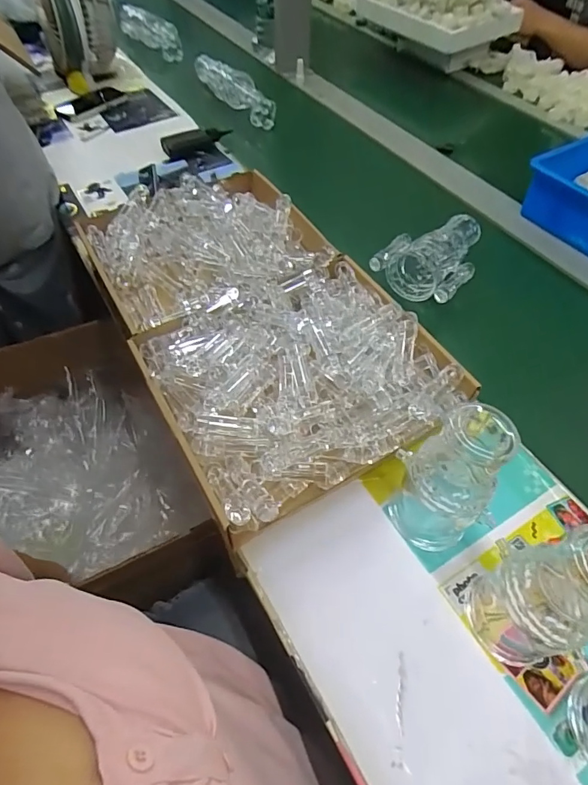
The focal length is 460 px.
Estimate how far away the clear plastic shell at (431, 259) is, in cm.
69.0
